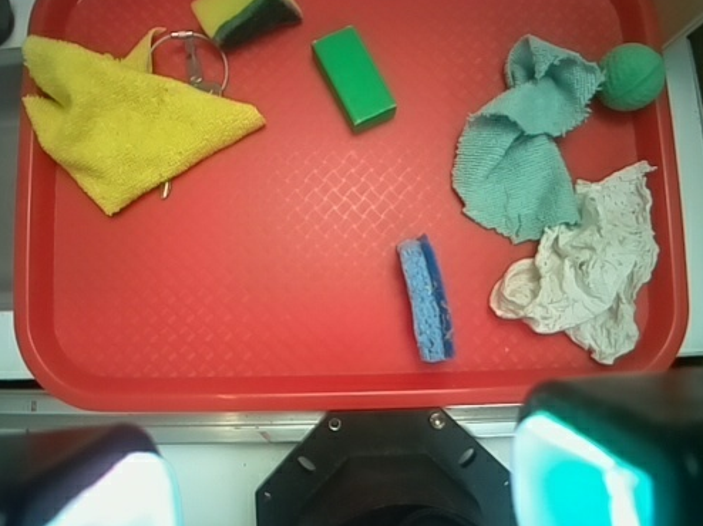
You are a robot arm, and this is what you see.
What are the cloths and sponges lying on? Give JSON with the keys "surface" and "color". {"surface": "tray", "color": "red"}
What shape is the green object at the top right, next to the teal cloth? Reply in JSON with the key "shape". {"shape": "round ball"}
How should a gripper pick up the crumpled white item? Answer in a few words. Pinch a raised fold gently.
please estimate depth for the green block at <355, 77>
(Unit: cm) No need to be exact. 30 cm
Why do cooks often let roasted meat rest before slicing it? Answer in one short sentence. Resting helps the meat hold on to its juices when it is cut.
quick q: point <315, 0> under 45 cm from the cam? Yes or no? yes
